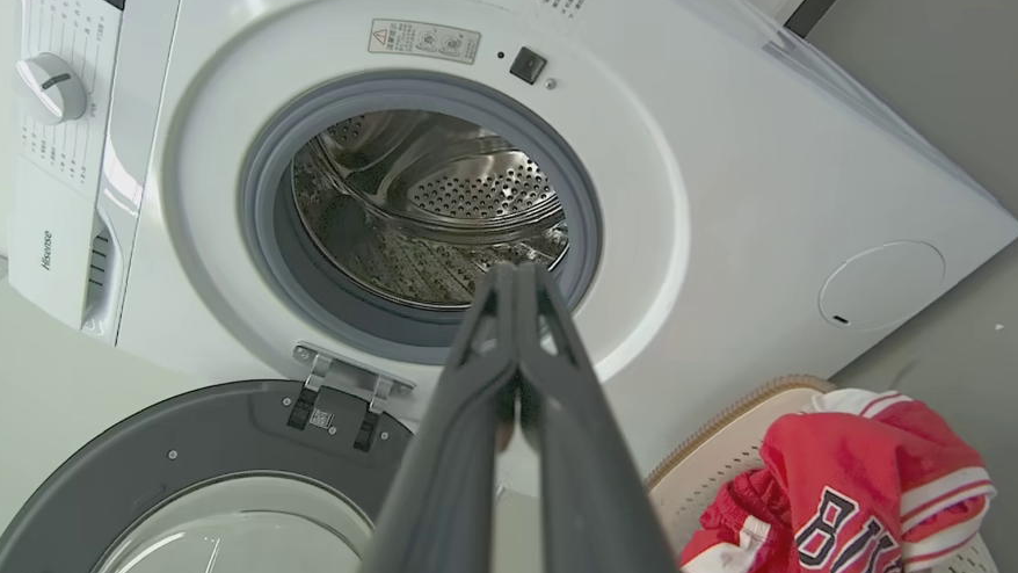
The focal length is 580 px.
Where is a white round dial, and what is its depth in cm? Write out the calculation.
Pixel: (56, 88)
Edge pixels: (42, 53), (62, 121)
Size in the image = sqrt((62 - 42)**2 + (121 - 53)**2) = 71 px
Real size ~ 5.3 cm
Distance = focal length * real size / size in the image = 580 * 5.3 / 71 = 43.3 cm
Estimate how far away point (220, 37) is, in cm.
41.8
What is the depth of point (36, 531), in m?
0.497
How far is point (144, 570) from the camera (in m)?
0.513
